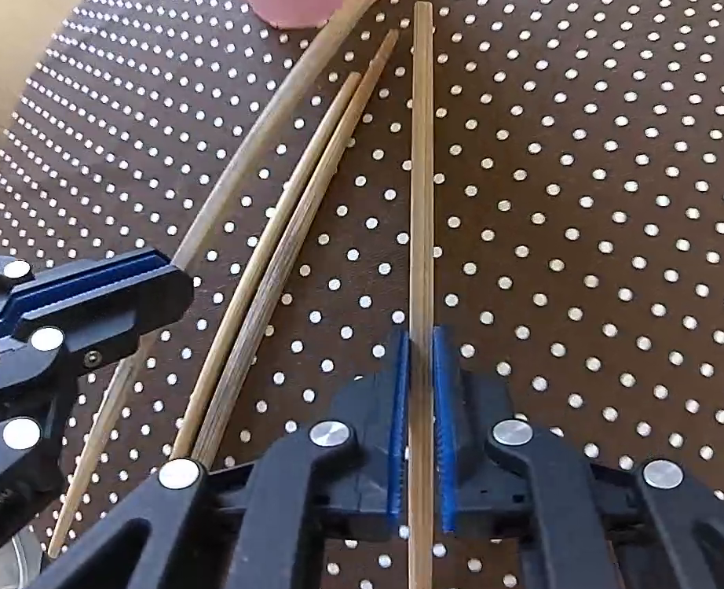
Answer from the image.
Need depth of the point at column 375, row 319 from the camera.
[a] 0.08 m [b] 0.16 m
[b] 0.16 m
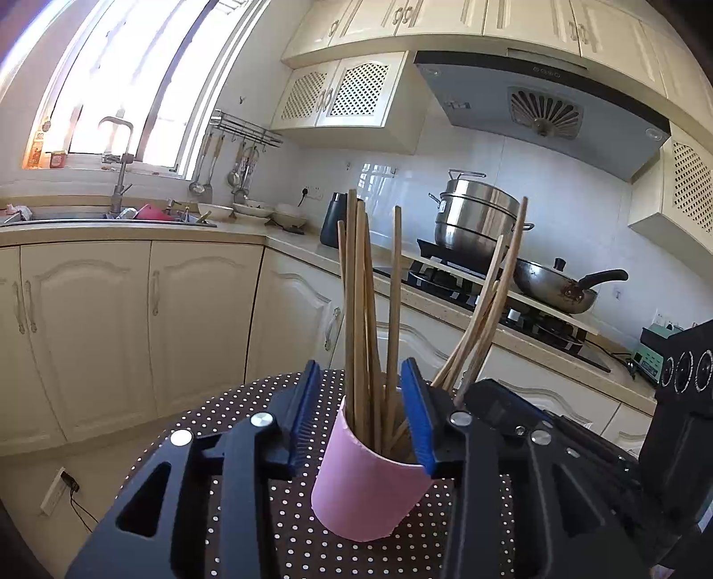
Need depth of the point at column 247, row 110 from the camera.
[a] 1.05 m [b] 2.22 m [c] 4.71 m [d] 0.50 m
[a] 1.05 m
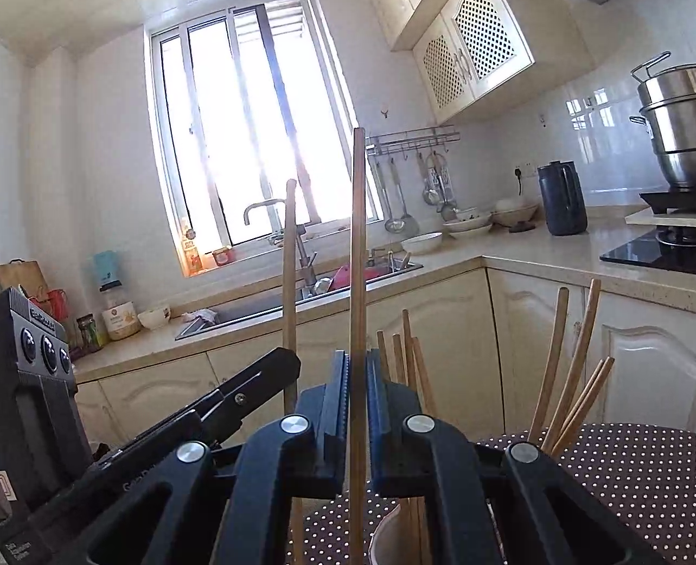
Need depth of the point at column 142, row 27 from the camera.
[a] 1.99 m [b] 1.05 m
[b] 1.05 m
